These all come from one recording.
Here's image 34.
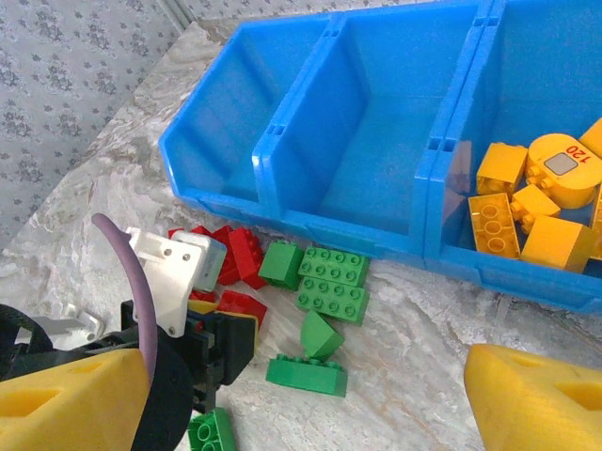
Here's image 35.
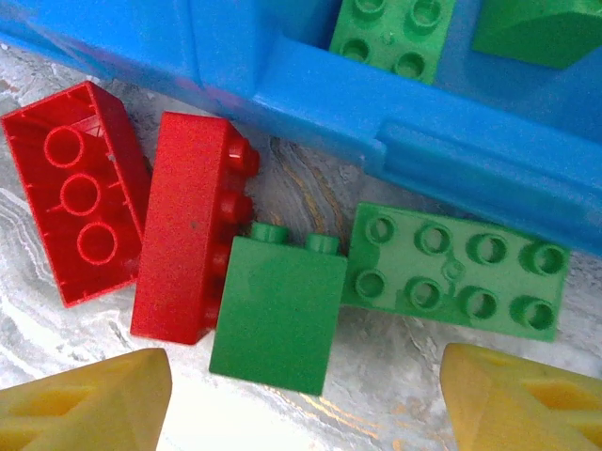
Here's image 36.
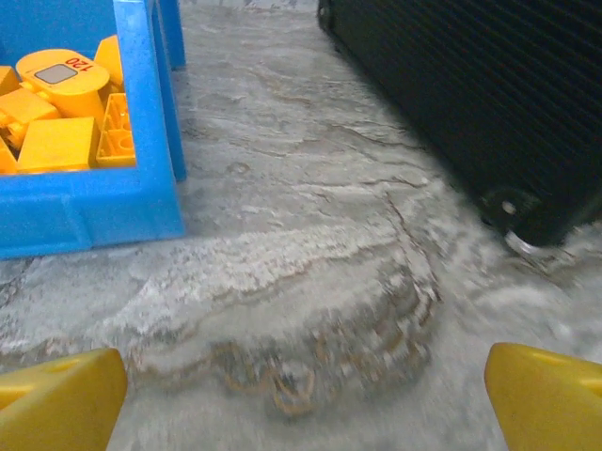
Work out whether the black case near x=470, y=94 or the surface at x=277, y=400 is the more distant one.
the black case near x=470, y=94
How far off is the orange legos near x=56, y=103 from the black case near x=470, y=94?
~23.9 cm
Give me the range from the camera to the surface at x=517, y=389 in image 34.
~7.2 cm
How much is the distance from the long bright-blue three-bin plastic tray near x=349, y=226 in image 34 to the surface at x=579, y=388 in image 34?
~26.3 cm
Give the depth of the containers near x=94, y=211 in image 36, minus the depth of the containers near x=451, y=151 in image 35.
7.4 cm
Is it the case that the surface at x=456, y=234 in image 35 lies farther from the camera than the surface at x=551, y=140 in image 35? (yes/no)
yes
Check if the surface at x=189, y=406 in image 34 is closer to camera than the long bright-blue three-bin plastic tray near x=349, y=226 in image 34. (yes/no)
yes
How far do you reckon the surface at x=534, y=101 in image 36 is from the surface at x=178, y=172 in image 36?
~18.6 cm
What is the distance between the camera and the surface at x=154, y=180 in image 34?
~57.1 cm
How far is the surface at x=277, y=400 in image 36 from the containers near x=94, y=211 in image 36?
~10.7 cm
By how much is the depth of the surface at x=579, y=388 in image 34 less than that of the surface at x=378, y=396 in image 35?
5.7 cm
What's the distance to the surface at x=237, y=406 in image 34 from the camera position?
~34.5 cm
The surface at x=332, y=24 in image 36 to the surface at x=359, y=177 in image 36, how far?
~17.5 cm
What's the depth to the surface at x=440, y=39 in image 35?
~10.4 cm
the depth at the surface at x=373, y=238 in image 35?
~10.9 cm
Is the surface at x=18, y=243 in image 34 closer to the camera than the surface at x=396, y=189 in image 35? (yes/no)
no
